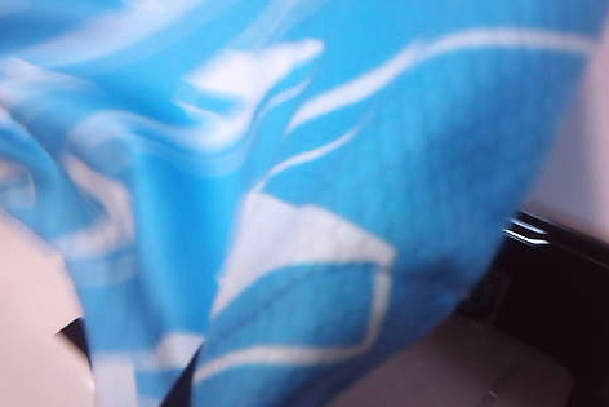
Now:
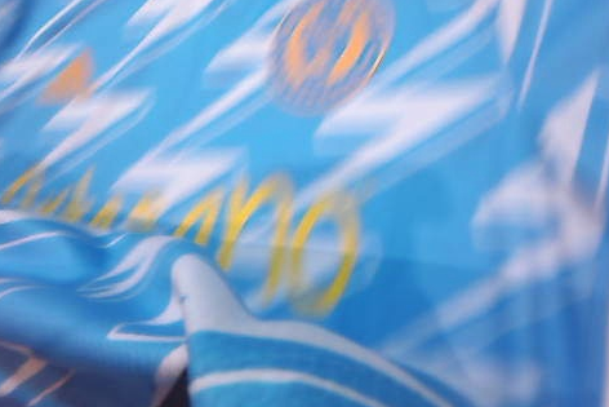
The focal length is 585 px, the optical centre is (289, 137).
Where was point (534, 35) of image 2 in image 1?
out of view
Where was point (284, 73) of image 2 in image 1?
out of view
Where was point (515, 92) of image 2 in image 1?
out of view
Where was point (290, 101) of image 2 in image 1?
out of view
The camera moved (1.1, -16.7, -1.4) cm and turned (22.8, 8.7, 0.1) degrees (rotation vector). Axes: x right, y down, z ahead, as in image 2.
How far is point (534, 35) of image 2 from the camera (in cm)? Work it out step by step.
Match in image 1: out of view, so can't triangulate
Depth by eye ≈ 27.7 cm
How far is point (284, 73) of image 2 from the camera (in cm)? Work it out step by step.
Match in image 1: out of view, so can't triangulate
Depth by eye ≈ 33.8 cm
